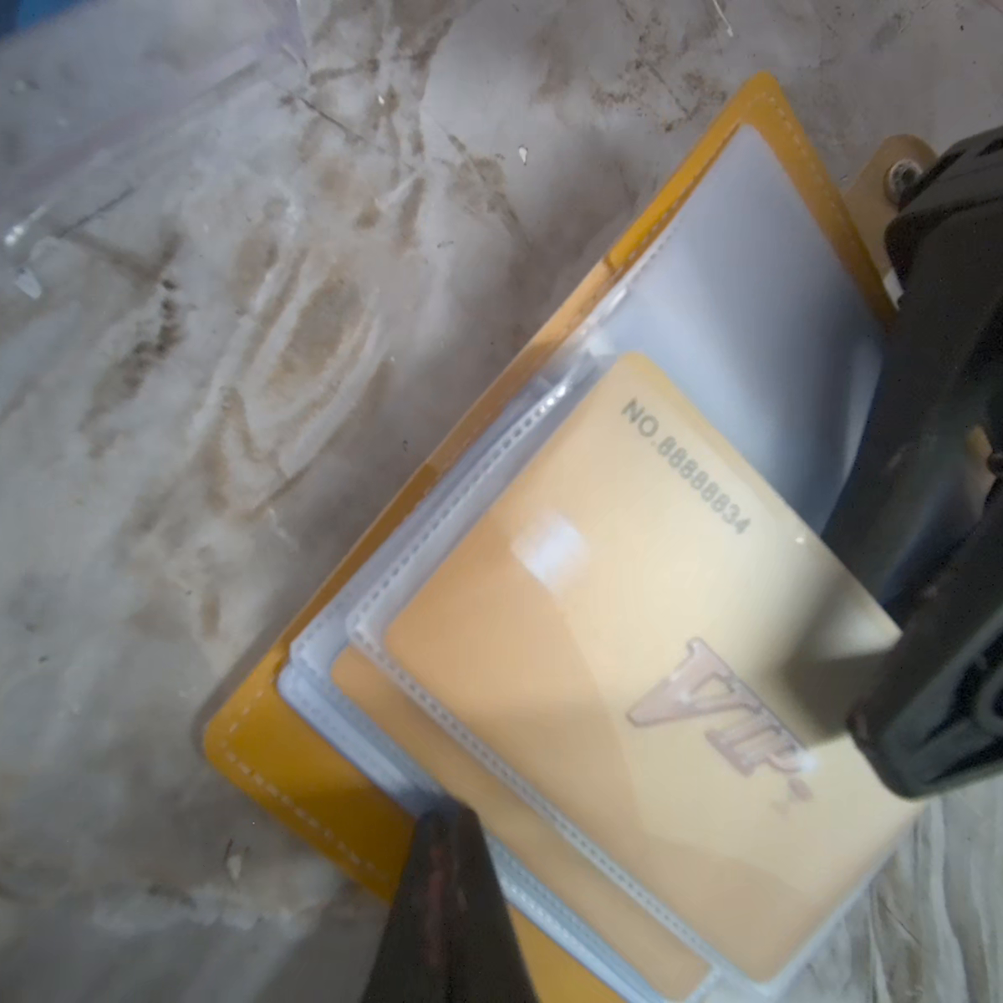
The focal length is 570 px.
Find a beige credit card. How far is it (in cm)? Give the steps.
Location: (637, 632)
Endpoints: (499, 496), (887, 852)
Size in pixels = √((887 - 499)² + (852 - 496)²) = 527 px
True size ≈ 8.4 cm
Distance = focal length × true size / size in pixels = 570 × 8.4 / 527 = 9.1 cm
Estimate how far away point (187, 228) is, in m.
0.10
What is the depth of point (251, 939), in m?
0.09
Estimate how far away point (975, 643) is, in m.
0.07
